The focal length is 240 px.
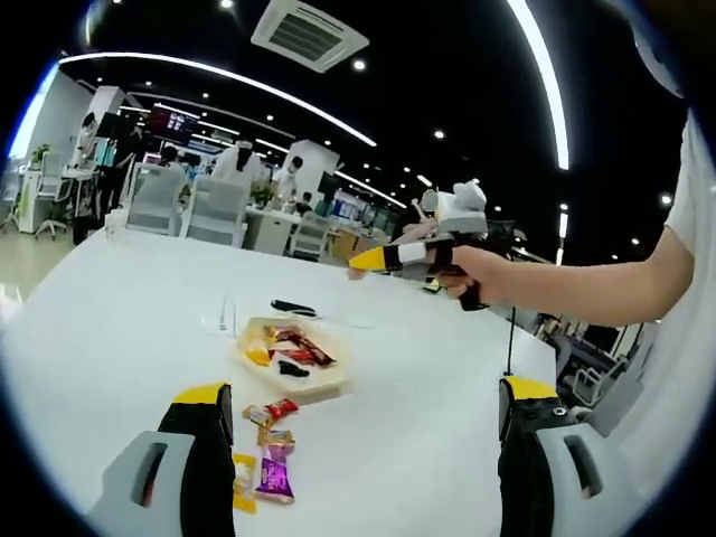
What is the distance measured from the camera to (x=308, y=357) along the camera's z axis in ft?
1.296

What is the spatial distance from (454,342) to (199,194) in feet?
5.868

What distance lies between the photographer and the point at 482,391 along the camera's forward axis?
49.8 centimetres

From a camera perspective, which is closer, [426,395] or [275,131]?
[426,395]

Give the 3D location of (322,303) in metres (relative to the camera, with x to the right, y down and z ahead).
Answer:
(-0.118, 0.091, 0.712)

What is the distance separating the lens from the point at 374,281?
4.083ft

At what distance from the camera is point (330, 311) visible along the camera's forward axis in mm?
675

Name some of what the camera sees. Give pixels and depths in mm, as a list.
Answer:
- shallow wooden tray (322, 391): 349 mm

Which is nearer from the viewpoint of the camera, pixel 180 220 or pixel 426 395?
pixel 426 395

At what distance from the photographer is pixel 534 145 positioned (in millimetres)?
2366

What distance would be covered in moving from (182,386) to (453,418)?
45.8 cm

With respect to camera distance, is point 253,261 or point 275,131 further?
point 275,131

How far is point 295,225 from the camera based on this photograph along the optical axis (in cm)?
291.4

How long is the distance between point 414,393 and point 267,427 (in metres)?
0.296

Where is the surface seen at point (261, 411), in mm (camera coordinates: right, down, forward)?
(-132, 181, 254)

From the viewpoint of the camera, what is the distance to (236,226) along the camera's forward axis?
1.605m

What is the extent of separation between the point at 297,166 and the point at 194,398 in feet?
13.791

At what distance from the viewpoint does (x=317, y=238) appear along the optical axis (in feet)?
10.454
